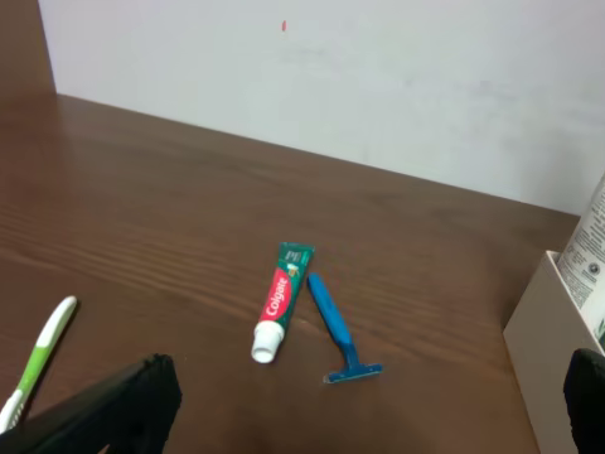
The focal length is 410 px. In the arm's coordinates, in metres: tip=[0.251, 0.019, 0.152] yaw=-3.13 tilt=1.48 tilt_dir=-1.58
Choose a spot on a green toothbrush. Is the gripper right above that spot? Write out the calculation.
Green toothbrush: at (54, 325)
Where the gripper would land: below the image
Gap right in the image ≈ -0.178 m
Gap up in the image ≈ 0.135 m
Image right, in the arm's axes = (cos(yaw), sin(yaw)) = (cos(-3.13), sin(-3.13)) = (-1.000, -0.012)
Image up, in the arm's axes = (-sin(yaw), cos(yaw)) = (0.012, -1.000)
Move = gap right * image right + gap up * image up = -0.178 * (-1.000, -0.012) + 0.135 * (0.012, -1.000) = (0.180, -0.133) m
New position = tip + move = (0.251, 0.019) + (0.180, -0.133) = (0.431, -0.114) m
Distance to move = sqrt(0.180^2 + (-0.133)^2) = 0.224 m
Lined up (within 0.02 m)? 0.224 >= 0.02, so no
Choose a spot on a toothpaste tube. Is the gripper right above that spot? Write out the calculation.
Toothpaste tube: at (296, 252)
Where the gripper would land: below the image
Gap right in the image ≈ -0.031 m
Gap up in the image ≈ 0.255 m
Image right, in the arm's axes = (cos(yaw), sin(yaw)) = (cos(-3.13), sin(-3.13)) = (-1.000, -0.012)
Image up, in the arm's axes = (-sin(yaw), cos(yaw)) = (0.012, -1.000)
Move = gap right * image right + gap up * image up = -0.031 * (-1.000, -0.012) + 0.255 * (0.012, -1.000) = (0.034, -0.255) m
New position = tip + move = (0.251, 0.019) + (0.034, -0.255) = (0.285, -0.236) m
Distance to move = sqrt(0.034^2 + (-0.255)^2) = 0.257 m
Lined up (within 0.02 m)? 0.257 >= 0.02, so no
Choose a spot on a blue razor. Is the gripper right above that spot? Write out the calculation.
Blue razor: at (357, 370)
Where the gripper would land: below the image
Gap right in the image ≈ 0.031 m
Gap up in the image ≈ 0.133 m
Image right, in the arm's axes = (cos(yaw), sin(yaw)) = (cos(-3.13), sin(-3.13)) = (-1.000, -0.012)
Image up, in the arm's axes = (-sin(yaw), cos(yaw)) = (0.012, -1.000)
Move = gap right * image right + gap up * image up = 0.031 * (-1.000, -0.012) + 0.133 * (0.012, -1.000) = (-0.029, -0.133) m
New position = tip + move = (0.251, 0.019) + (-0.029, -0.133) = (0.222, -0.114) m
Distance to move = sqrt((-0.029)^2 + (-0.133)^2) = 0.136 m
Lined up (within 0.02 m)? 0.136 >= 0.02, so no
